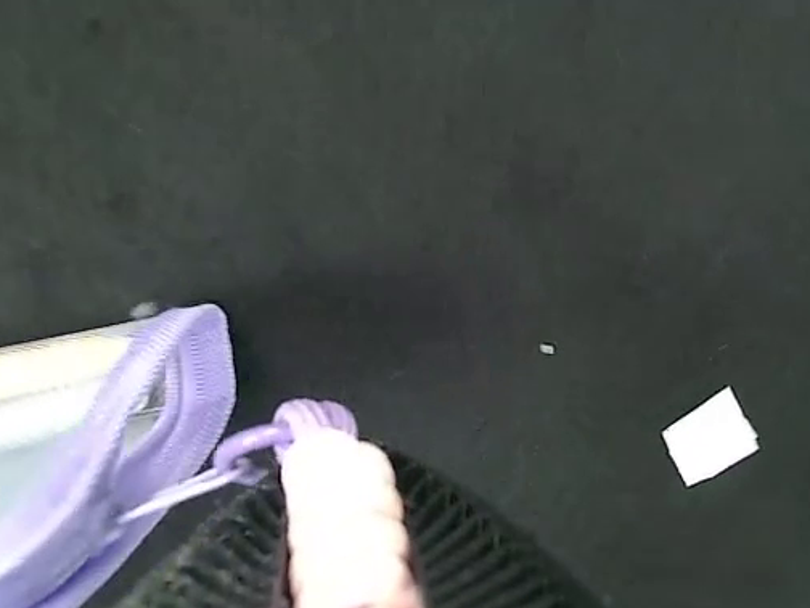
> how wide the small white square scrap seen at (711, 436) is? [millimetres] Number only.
26
